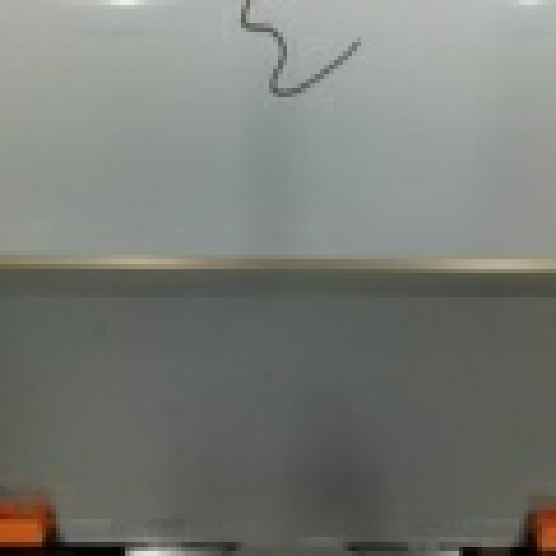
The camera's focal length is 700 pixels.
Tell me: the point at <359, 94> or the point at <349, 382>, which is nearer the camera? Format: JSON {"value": "point at <359, 94>"}
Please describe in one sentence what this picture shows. The picture shows a pale, smooth surface bearing a dark, wavy line near the top, with a shiny horizontal edge across the middle, a darker grey area below it, and orange parts at the two lower corners.
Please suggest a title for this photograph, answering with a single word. Squiggle
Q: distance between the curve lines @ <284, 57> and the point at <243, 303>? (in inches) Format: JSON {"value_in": 4.5}
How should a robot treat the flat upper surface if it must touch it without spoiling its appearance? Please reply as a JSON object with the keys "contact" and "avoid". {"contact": "light and gentle", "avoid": "scratching the surface or smearing anything on it"}
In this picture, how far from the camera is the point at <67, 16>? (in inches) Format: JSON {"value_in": 11.0}
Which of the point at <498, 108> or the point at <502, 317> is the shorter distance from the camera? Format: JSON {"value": "point at <498, 108>"}
